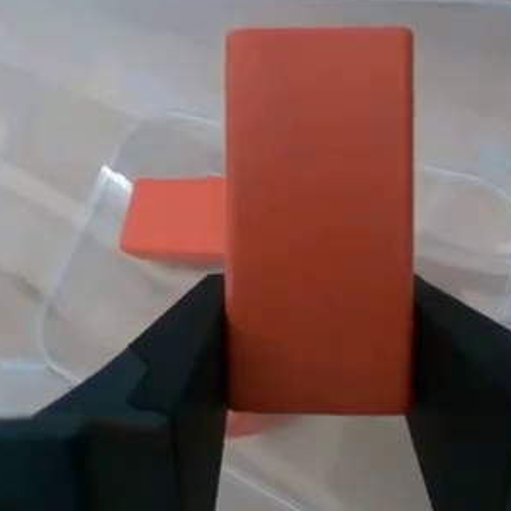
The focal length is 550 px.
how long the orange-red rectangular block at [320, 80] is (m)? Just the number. 0.059
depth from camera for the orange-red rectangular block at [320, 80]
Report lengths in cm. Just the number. 8.5
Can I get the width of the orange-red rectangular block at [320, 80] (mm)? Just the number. 28
